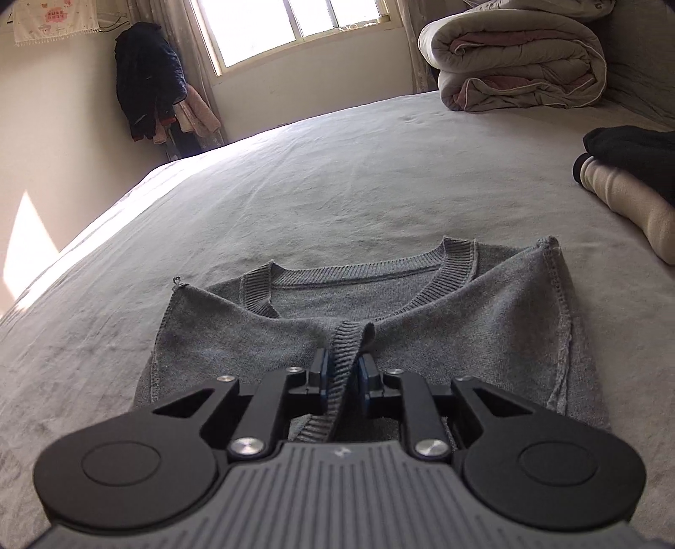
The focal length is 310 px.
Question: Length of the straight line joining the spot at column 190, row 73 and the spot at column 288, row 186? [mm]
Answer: Roughly 2243 millimetres

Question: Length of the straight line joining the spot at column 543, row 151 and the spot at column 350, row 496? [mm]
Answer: Roughly 477 millimetres

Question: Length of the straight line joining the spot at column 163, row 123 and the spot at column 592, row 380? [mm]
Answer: Roughly 2530 millimetres

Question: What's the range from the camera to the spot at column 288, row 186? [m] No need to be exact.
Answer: Roughly 0.49 metres

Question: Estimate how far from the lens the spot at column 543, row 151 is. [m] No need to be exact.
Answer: Roughly 0.35 metres

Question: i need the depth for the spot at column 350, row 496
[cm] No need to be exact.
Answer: Roughly 5 centimetres

